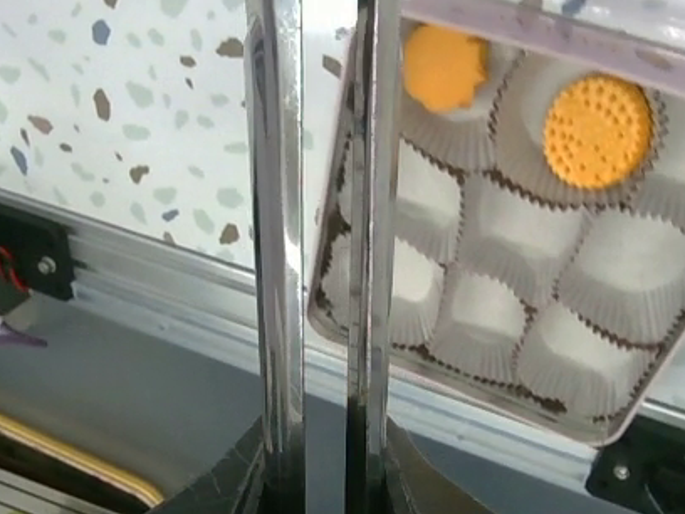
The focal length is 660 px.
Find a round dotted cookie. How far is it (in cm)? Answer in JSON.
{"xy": [598, 121], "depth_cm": 28.3}
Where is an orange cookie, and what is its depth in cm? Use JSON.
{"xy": [445, 59], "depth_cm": 29.5}
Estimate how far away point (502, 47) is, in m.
0.289
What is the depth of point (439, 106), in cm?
31.0
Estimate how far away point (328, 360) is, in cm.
46.5
